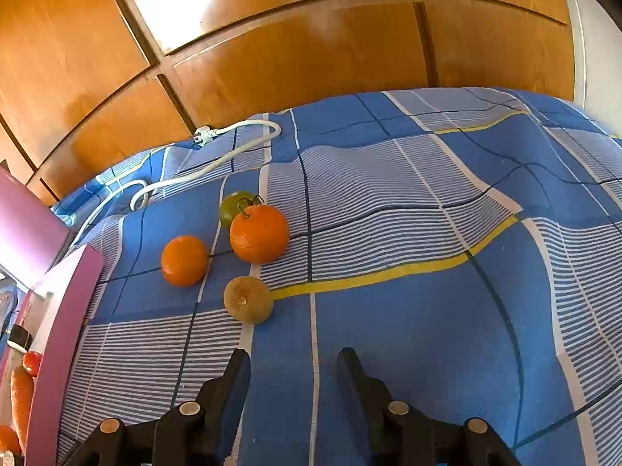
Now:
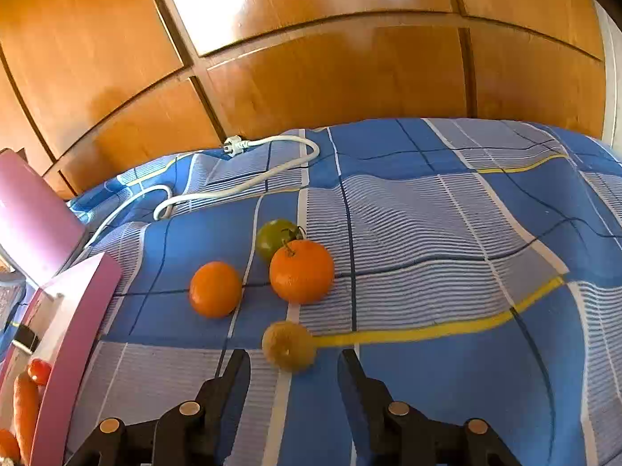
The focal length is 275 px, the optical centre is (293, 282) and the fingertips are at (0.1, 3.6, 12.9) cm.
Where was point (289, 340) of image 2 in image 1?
[246, 290]
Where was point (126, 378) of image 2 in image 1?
[110, 353]
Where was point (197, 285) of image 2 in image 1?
[167, 257]
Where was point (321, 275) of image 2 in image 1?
[277, 234]
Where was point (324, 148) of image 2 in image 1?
[285, 127]
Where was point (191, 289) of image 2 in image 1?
[162, 263]
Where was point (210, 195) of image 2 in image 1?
[180, 180]
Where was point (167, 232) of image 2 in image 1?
[143, 219]
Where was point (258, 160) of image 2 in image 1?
[225, 145]
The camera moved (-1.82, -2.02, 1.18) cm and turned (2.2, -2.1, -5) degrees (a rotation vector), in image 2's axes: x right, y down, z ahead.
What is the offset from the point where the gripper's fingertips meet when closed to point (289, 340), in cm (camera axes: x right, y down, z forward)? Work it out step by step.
Same point in image 1: (246, 290)
Lens distortion: small
Corrected for the turn = (246, 290) rotated by (-2.2, 2.1, 5) degrees = (255, 297)
Shift in y = 297 - 340 = -43 px
Pixels from centre = 297 - 282 = 15 px
Depth = (focal length * move down - pixels from centre * move ahead) / shift = (275 * (-2.02) - 15 * 1.18) / (-43) = (-555.5 - 17.7) / (-43) = -573.2 / (-43) = 13.3 cm
Right of the camera = (x - centre x) * depth / focal length = (289 - 293) * 13.3 / 275 = -0.2 cm
Down from the camera = (y - centre y) * depth / focal length = (340 - 282) * 13.3 / 275 = 2.8 cm
Offset = (right, down, depth) - fingertips = (-0.2, 2.8, 13.3) - (0.1, 3.6, 12.9) = (-0.3, -0.8, 0.4) cm
Would the fingertips close on that exact spot? maybe
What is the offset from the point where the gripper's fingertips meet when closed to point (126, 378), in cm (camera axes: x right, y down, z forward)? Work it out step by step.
Same point in image 1: (110, 353)
Lens distortion: too large to triangulate
Depth by eye ~ 16.5 cm
Right of the camera ~ -12.3 cm
Down from the camera ~ 7.0 cm
Offset = (right, down, depth) - fingertips = (-12.3, 7.0, 16.5) - (0.1, 3.6, 12.9) = (-12.4, 3.4, 3.6) cm
Would the fingertips close on that exact spot? no
